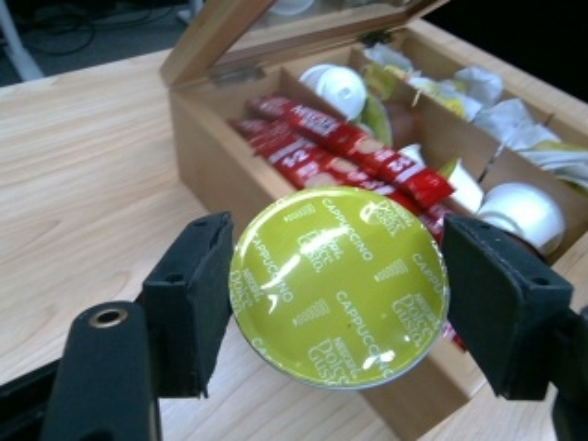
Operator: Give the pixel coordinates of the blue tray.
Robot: not visible
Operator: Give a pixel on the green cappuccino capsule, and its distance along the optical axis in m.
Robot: (x=336, y=286), 0.085 m
